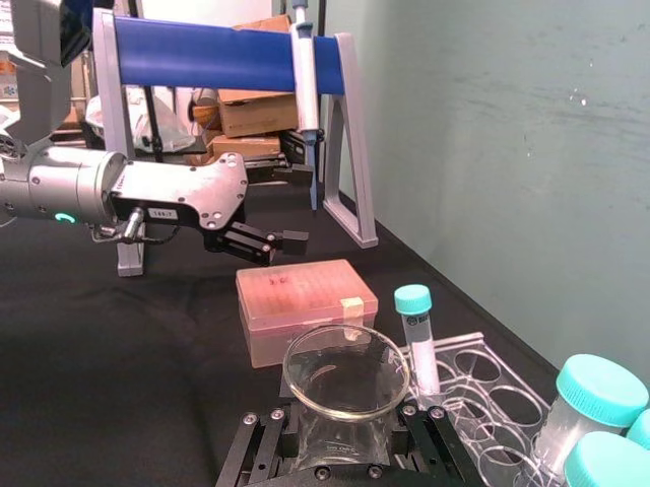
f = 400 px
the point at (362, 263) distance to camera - 53 cm.
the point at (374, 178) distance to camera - 141 cm.
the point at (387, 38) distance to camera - 122 cm.
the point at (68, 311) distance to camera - 40 cm.
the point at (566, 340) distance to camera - 77 cm.
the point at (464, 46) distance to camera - 93 cm.
